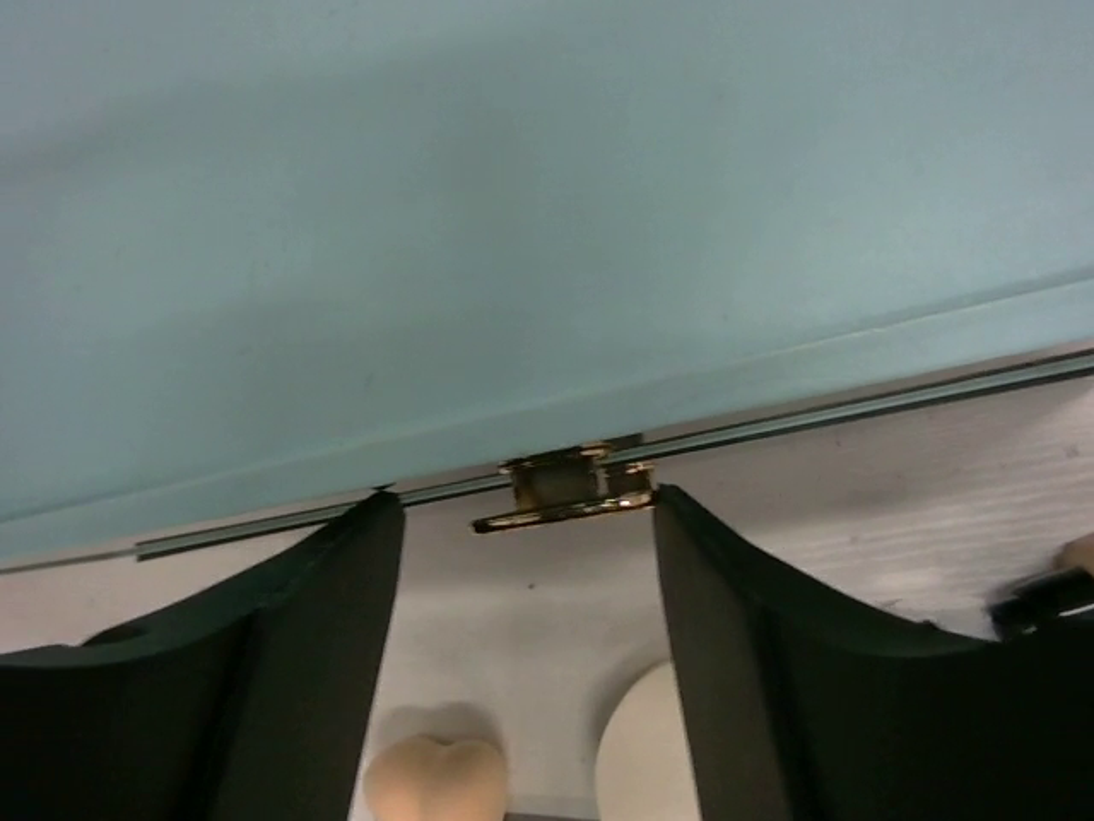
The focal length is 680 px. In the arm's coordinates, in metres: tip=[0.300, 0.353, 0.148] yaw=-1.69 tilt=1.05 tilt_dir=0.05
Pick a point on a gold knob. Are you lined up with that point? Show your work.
Gold knob: pixel (564, 488)
Where the gripper would land if lowered vertically: (526, 502)
Gap right in the picture ≈ 0.011 m
Gap up in the picture ≈ 0.003 m
Picture right, in the arm's axes = (cos(yaw), sin(yaw)) = (cos(-1.69), sin(-1.69)) = (-0.119, -0.993)
Picture up, in the arm's axes = (-sin(yaw), cos(yaw)) = (0.993, -0.119)
Move = gap right × picture right + gap up × picture up = 0.011 × (-0.119, -0.993) + 0.003 × (0.993, -0.119) = (0.002, -0.011) m
Goal = tip + move = (0.300, 0.353) + (0.002, -0.011) = (0.302, 0.342) m
Distance to move = √(0.002² + (-0.011)²) = 0.011 m
Lined up (within 0.02 m)? 0.011 < 0.02, so yes
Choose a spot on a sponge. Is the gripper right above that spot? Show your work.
Sponge: pixel (433, 779)
Where the gripper would land if lowered vertically: (526, 502)
Gap right in the picture ≈ -0.068 m
Gap up in the picture ≈ -0.096 m
Picture right, in the arm's axes = (cos(yaw), sin(yaw)) = (cos(-1.69), sin(-1.69)) = (-0.119, -0.993)
Picture up, in the arm's axes = (-sin(yaw), cos(yaw)) = (0.993, -0.119)
Move = gap right × picture right + gap up × picture up = -0.068 × (-0.119, -0.993) + (-0.096) × (0.993, -0.119) = (-0.087, 0.079) m
Goal = tip + move = (0.300, 0.353) + (-0.087, 0.079) = (0.213, 0.432) m
Distance to move = √((-0.087)² + 0.079²) = 0.118 m
Lined up (within 0.02 m)? 0.118 ≥ 0.02, so no
